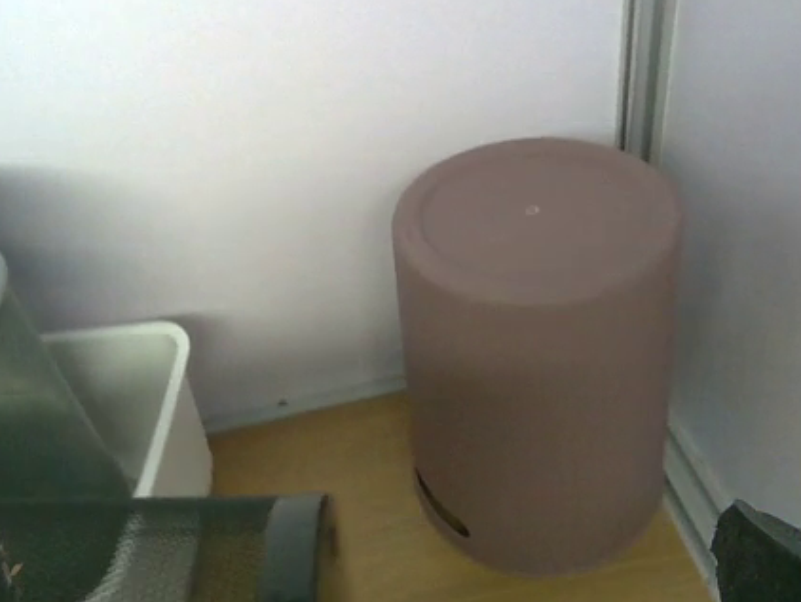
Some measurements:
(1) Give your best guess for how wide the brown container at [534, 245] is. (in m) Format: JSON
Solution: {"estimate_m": 0.182}
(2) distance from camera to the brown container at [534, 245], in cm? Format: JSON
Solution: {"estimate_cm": 46.6}
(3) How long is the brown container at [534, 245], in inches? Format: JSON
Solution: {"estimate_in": 13.4}
